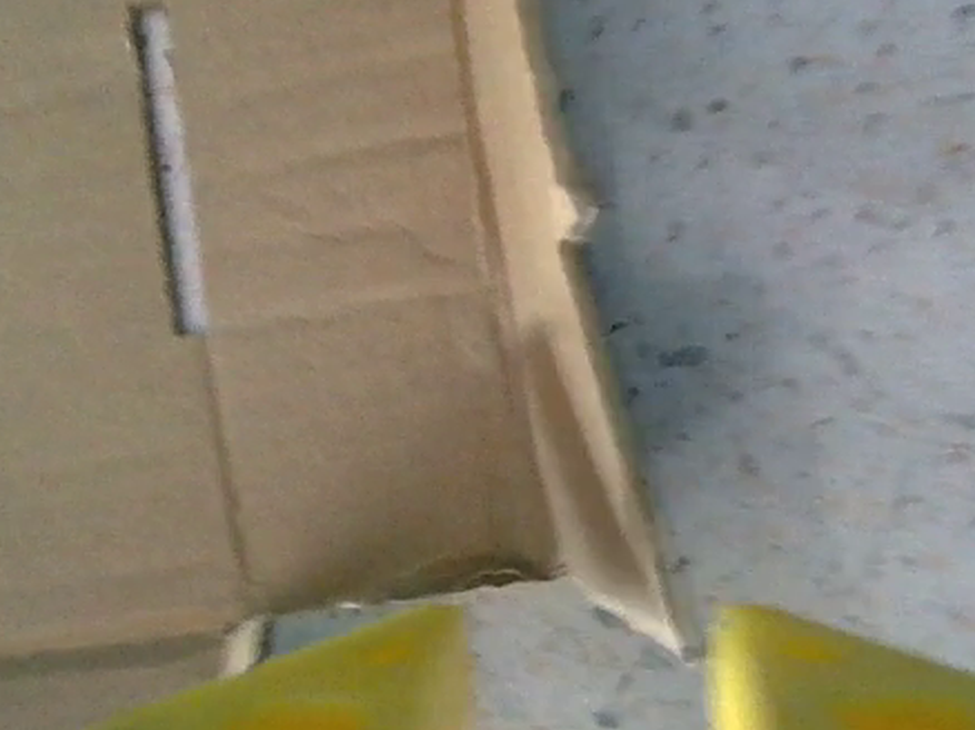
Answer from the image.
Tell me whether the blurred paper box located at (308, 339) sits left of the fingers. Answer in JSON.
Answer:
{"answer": true}
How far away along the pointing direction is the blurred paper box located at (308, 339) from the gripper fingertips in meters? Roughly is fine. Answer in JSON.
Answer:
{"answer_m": 0.06}
